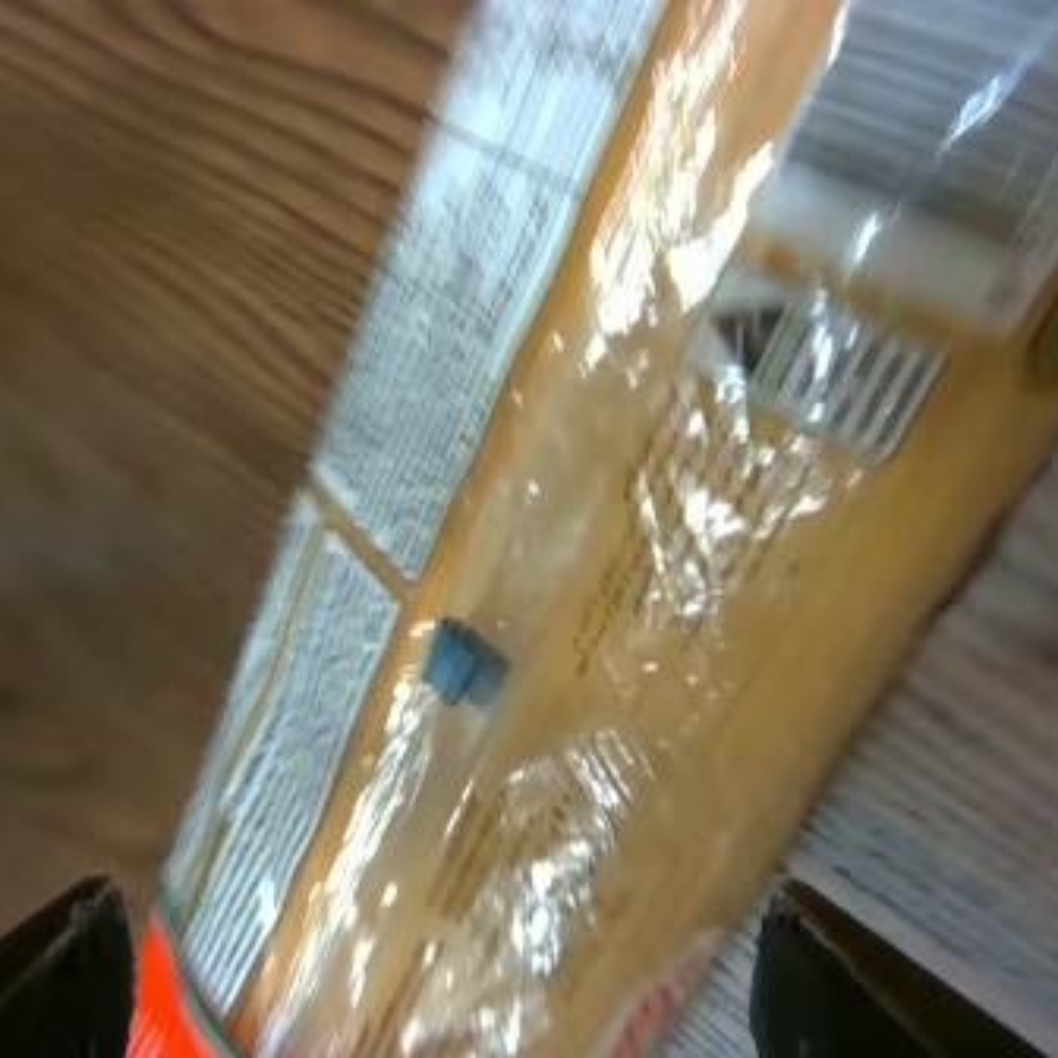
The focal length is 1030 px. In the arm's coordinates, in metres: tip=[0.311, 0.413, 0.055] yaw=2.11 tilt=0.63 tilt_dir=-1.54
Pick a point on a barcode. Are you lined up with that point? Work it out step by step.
Barcode: at (984, 96)
Where the gripper would land, going straight down: (578, 827)
Gap right in the picture ≈ 0.038 m
Gap up in the picture ≈ 0.075 m
Picture right, in the arm's axes = (cos(yaw), sin(yaw)) = (cos(2.11), sin(2.11)) = (-0.513, 0.858)
Picture up, in the arm's axes = (-sin(yaw), cos(yaw)) = (-0.858, -0.513)
Move = gap right × picture right + gap up × picture up = 0.038 × (-0.513, 0.858) + 0.075 × (-0.858, -0.513) = (-0.084, -0.006) m
Target = tip + move = (0.311, 0.413) + (-0.084, -0.006) = (0.227, 0.407) m
Distance to move = √((-0.084)² + (-0.006)²) = 0.084 m
Lined up (within 0.02 m)? 0.084 ≥ 0.02, so no
